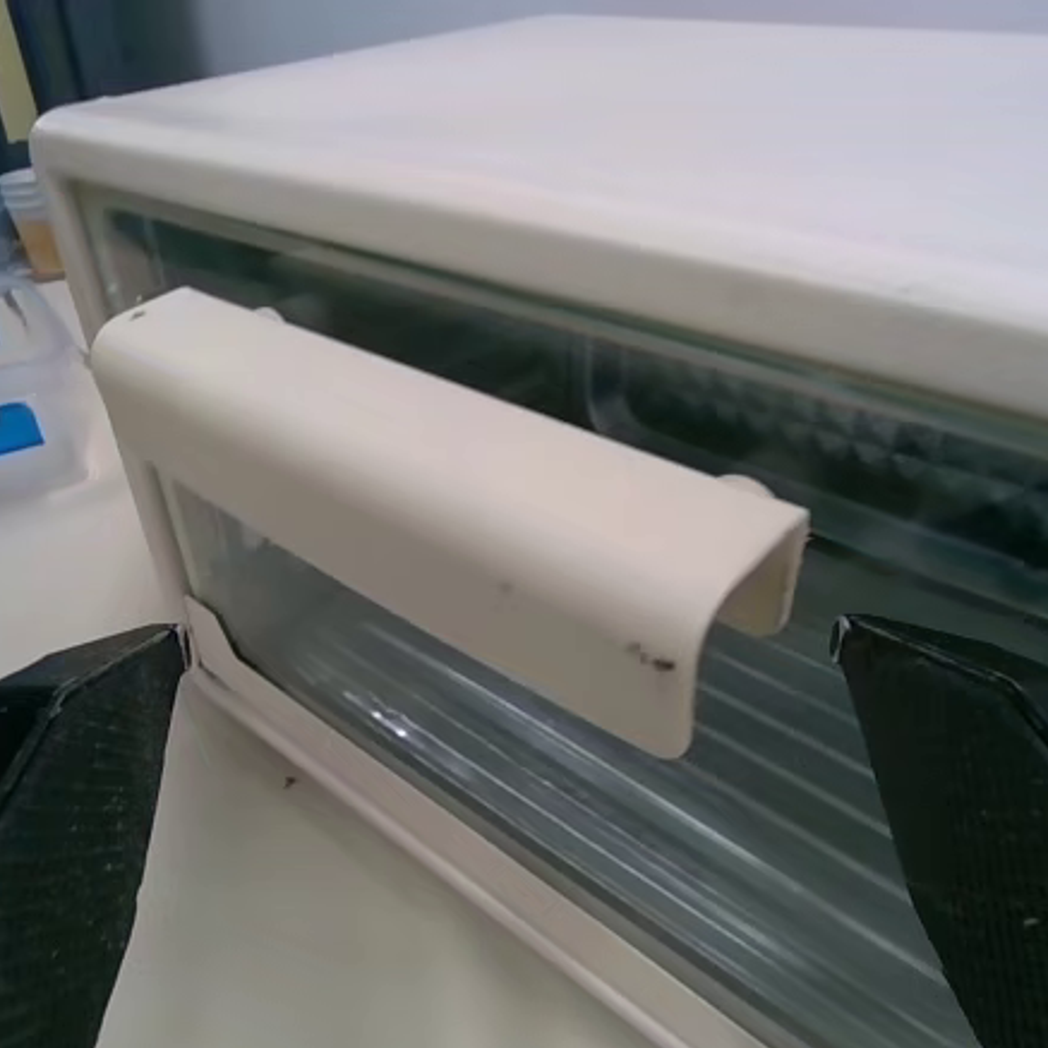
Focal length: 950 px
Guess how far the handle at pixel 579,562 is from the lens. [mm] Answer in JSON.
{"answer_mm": 106}
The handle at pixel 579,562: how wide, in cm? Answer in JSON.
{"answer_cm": 3.2}
